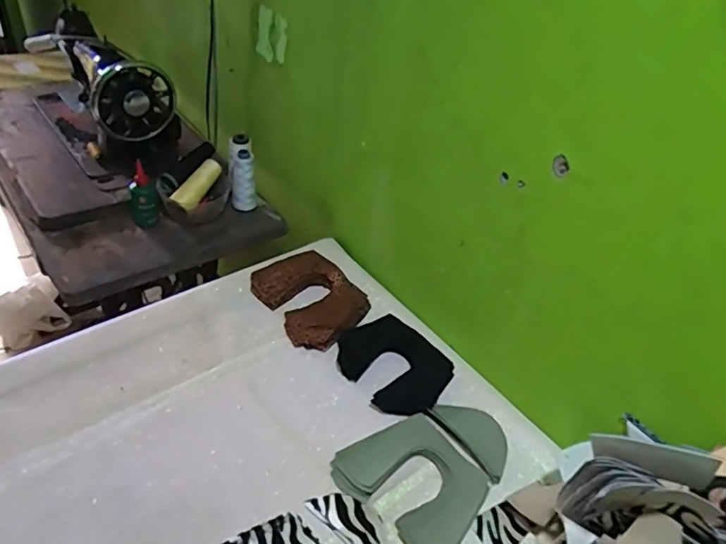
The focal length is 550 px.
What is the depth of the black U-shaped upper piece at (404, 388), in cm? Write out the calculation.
Edges: (344, 332), (432, 407)
Actual span ~ 16.5 cm
Span in pixels = sqrt((432 - 344)**2 + (407 - 332)**2) = 116 px
Depth = focal length * actual span / span in pixels = 550 * 16.5 / 116 = 78.2 cm
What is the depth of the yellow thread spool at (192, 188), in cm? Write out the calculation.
Edges: (219, 164), (178, 206)
Actual span ~ 10.4 cm
Span in pixels = sqrt((219 - 178)**2 + (206 - 164)**2) = 59 px
Depth = focal length * actual span / span in pixels = 550 * 10.4 / 59 = 96.9 cm
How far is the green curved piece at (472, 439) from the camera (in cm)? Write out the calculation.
Edges: (430, 408), (500, 480)
Actual span ~ 12.9 cm
Span in pixels = sqrt((500 - 430)**2 + (480 - 408)**2) = 100 px
Depth = focal length * actual span / span in pixels = 550 * 12.9 / 100 = 71.0 cm
